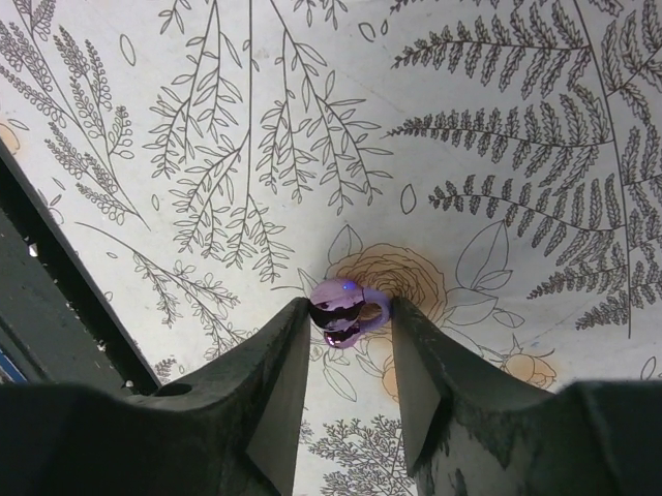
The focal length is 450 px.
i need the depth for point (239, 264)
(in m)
Roughly 0.157 m.

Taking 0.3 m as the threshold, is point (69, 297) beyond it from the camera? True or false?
False.

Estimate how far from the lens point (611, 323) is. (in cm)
Roughly 13.5 cm.

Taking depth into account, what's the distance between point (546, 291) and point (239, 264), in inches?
Roughly 4.0 in.

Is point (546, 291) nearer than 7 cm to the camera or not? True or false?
False.

